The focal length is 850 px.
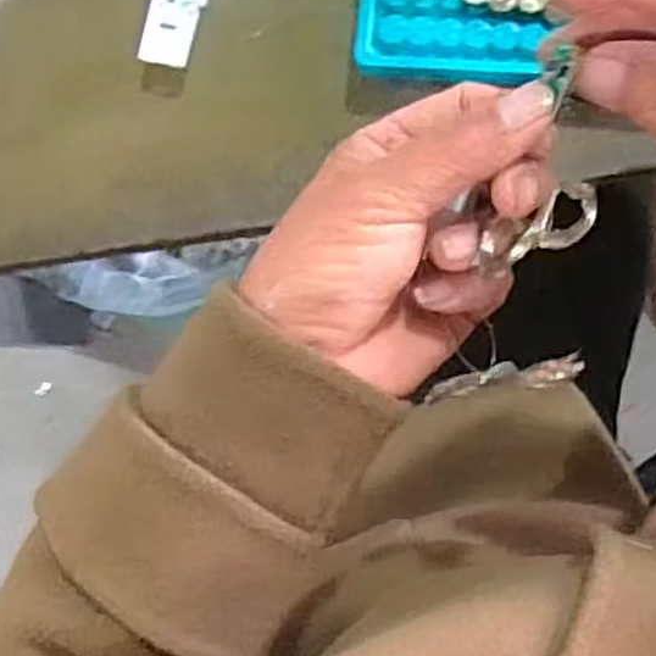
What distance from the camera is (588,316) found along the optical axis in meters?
0.532

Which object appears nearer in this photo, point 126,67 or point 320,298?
point 320,298

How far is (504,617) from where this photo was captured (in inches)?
8.95

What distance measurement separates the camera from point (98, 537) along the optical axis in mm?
267

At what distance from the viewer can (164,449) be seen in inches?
10.20

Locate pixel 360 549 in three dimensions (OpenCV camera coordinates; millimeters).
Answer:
(16, 106, 399)

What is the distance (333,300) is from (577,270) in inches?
12.75

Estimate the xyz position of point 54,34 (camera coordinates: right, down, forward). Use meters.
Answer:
(-0.117, -0.126, 0.394)

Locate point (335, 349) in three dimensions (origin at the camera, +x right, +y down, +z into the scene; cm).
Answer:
(0.3, 0.7, 25.7)

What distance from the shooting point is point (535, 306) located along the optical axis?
54.3 cm

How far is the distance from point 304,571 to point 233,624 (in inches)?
1.12

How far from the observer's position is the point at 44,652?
266 millimetres

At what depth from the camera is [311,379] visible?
253 mm

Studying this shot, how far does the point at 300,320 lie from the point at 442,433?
202 mm

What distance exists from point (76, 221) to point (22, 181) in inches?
1.18

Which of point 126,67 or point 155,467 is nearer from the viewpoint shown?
point 155,467

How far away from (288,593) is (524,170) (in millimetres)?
154

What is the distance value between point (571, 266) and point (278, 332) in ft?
1.089

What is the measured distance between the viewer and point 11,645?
0.270 metres

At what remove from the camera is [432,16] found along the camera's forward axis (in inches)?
13.95
